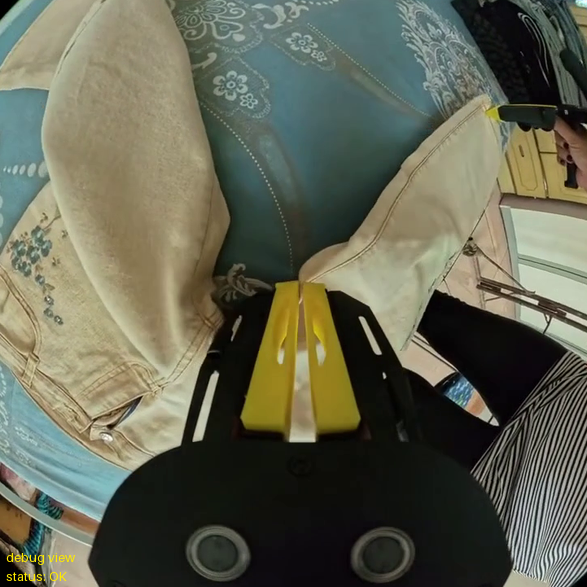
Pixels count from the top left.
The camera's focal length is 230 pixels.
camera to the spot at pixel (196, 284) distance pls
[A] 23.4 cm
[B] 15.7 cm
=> [A]
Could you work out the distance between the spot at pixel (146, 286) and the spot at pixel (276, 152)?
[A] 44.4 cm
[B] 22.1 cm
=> [B]
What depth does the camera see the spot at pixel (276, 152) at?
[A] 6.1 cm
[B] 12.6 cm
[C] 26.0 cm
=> [C]
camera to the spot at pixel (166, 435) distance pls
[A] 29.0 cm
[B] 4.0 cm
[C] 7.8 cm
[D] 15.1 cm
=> [A]
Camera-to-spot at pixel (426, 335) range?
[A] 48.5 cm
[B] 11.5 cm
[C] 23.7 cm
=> [A]
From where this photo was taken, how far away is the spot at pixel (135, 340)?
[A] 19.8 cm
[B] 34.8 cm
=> [A]
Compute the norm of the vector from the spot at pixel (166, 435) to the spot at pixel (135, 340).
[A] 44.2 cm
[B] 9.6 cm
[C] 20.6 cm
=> [C]
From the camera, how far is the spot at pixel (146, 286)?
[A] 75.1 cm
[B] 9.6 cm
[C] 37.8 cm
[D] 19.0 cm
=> [D]
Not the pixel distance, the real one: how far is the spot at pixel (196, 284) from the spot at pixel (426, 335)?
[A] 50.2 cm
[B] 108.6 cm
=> [A]
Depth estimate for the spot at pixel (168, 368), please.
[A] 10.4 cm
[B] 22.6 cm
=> [B]
